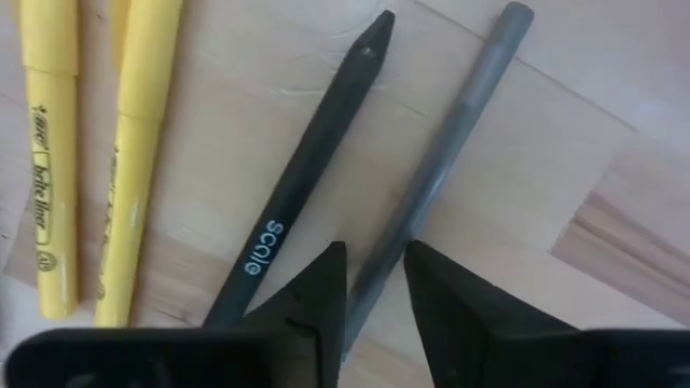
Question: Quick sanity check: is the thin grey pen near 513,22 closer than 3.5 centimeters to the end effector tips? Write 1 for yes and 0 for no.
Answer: 0

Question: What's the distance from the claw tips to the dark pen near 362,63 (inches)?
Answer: 2.2

